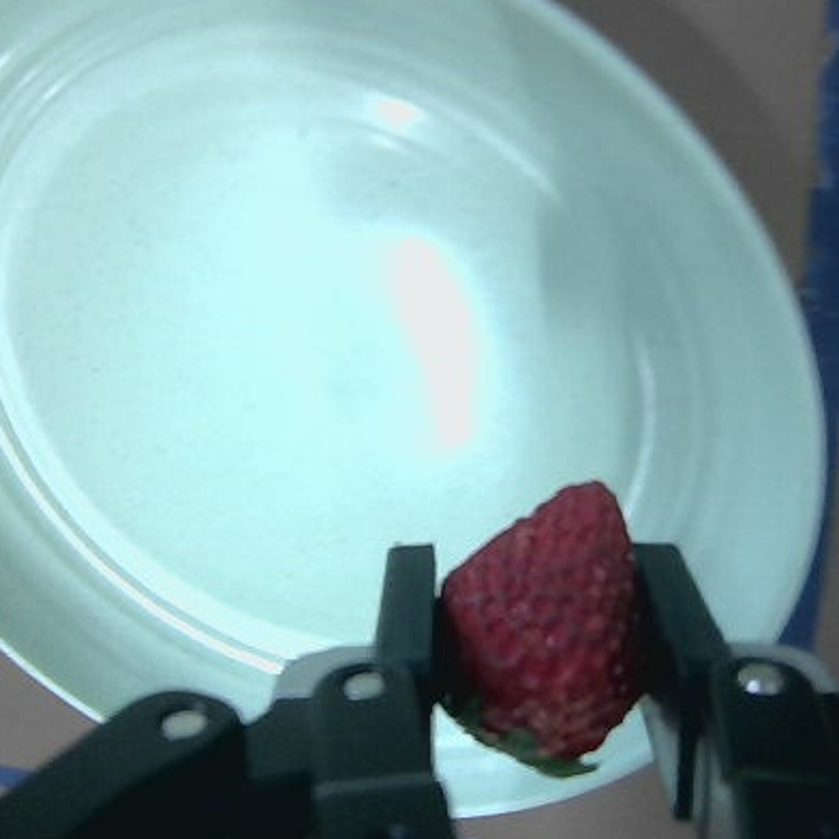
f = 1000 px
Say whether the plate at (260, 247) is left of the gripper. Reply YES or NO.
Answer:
YES
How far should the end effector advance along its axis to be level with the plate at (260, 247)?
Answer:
4.5 centimeters
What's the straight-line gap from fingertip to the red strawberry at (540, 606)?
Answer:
2.5 centimeters
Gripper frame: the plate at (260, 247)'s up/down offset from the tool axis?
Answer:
Up 5.3 centimeters
